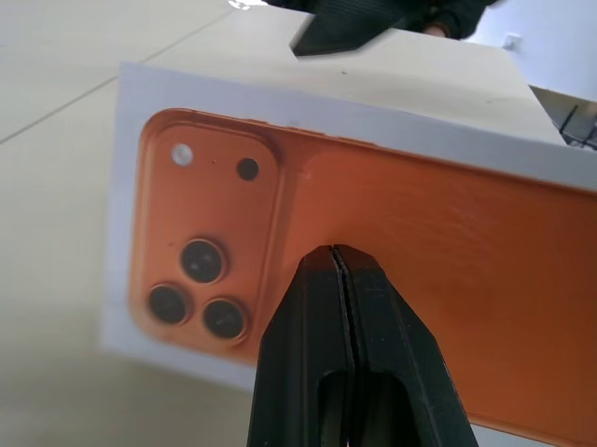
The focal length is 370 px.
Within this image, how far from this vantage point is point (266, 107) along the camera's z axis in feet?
0.327

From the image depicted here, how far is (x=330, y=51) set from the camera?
13.0cm

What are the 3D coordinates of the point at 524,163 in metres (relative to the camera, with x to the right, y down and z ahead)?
(0.057, -0.015, 0.091)

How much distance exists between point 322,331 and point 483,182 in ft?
0.197

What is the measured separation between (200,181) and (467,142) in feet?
0.238

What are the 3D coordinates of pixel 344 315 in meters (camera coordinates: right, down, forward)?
(0.008, 0.016, 0.066)

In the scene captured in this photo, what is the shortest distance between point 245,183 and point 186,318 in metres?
0.047

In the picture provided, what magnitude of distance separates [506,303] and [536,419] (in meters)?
0.035

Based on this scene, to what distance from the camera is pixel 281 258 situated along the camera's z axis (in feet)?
0.348

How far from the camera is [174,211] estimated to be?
10.8 centimetres

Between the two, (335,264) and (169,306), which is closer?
(335,264)

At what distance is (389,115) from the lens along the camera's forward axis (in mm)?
97

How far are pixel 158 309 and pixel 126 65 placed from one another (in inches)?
2.91

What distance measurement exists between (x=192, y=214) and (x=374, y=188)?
2.05 inches

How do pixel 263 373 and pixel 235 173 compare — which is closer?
pixel 263 373

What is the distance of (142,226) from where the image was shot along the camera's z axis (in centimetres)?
11.1

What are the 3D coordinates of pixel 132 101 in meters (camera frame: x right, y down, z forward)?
(-0.048, -0.036, 0.105)

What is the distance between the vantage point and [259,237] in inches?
4.16

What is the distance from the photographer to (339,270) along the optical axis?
0.078m

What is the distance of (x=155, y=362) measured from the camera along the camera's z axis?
118 millimetres
